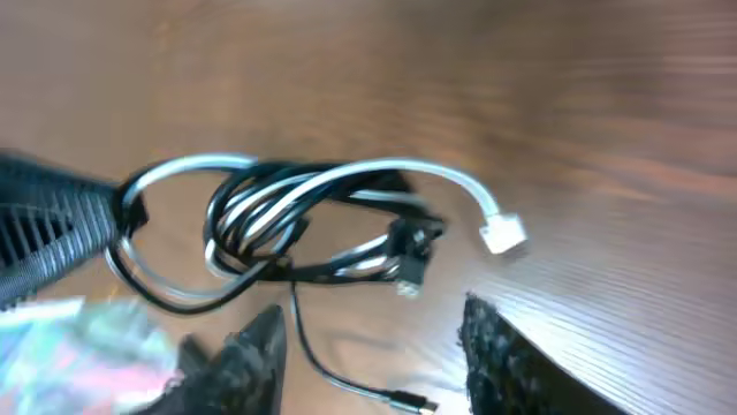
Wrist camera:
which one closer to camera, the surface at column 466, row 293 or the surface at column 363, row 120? The surface at column 466, row 293
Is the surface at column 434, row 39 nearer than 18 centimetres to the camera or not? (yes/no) No
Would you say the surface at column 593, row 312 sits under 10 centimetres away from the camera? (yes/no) No
